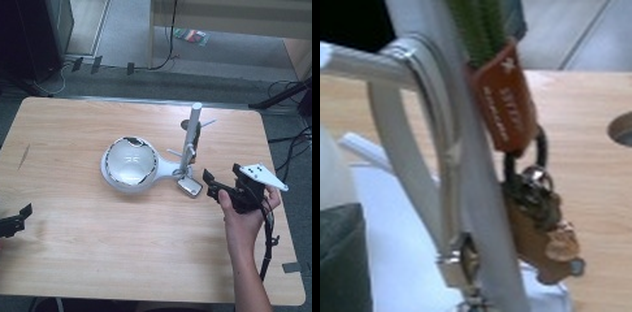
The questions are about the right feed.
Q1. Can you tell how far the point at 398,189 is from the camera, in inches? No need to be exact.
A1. 14 inches

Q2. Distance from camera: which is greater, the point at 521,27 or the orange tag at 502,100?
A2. the point at 521,27

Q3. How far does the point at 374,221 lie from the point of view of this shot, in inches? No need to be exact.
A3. 13 inches

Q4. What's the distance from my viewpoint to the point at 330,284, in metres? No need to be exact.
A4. 0.08 metres

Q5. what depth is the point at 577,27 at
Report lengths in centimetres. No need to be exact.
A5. 222 centimetres

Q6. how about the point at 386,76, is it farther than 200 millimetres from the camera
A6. no

